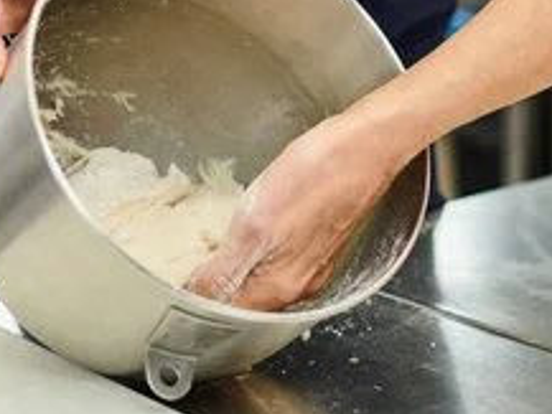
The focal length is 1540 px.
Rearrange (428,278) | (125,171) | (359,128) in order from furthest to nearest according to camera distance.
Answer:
(428,278) → (125,171) → (359,128)

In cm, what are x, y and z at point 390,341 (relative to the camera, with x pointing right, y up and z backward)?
(8, -9, -107)

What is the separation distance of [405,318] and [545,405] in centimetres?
18

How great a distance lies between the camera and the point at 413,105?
2.91 ft

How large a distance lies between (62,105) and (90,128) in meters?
0.03

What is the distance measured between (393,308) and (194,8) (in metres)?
0.27

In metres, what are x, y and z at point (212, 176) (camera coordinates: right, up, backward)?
(-0.04, 0.02, -1.05)

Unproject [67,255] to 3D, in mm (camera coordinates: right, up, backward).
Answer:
(-114, -26, -838)

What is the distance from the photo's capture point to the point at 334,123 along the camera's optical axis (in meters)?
0.86

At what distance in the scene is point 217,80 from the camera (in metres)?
1.06

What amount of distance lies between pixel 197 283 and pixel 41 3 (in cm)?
18

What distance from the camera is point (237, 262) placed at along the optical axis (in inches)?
33.6

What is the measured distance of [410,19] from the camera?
1289 millimetres

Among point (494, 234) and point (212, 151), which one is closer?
point (212, 151)

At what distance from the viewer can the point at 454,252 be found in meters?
1.26

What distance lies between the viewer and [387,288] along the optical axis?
3.86 feet

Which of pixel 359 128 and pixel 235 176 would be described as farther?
pixel 235 176

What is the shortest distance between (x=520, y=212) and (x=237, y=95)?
39 centimetres

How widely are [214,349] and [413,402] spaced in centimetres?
15

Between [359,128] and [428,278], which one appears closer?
[359,128]

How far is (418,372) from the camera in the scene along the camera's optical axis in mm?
1015

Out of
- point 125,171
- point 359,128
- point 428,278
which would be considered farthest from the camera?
point 428,278

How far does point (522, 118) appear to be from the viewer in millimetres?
3492
